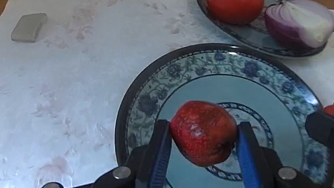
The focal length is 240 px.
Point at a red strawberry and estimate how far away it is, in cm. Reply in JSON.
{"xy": [204, 131], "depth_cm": 10.4}
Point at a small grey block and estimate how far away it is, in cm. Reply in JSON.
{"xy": [28, 28], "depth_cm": 20.9}
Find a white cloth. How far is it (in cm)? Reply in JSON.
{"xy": [55, 81], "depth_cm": 18.3}
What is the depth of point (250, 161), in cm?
8.7
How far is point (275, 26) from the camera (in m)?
0.23
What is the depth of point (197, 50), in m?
0.21
